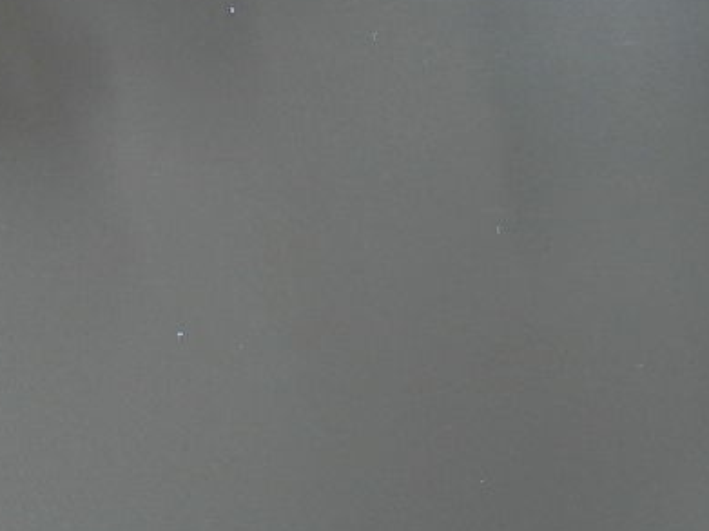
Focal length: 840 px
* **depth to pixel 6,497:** 13 in
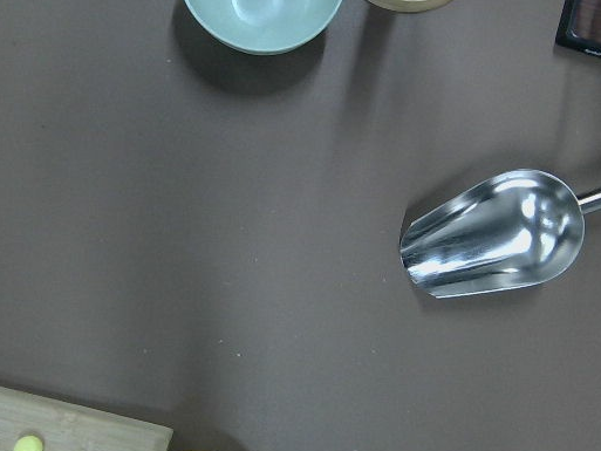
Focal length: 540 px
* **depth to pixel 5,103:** 18 in
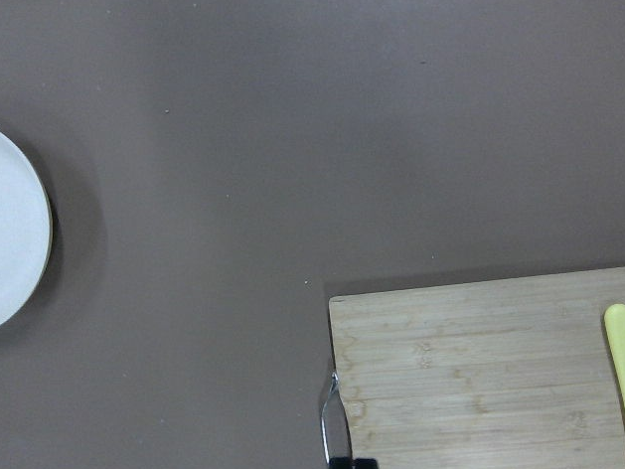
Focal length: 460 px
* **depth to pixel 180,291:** 16 in
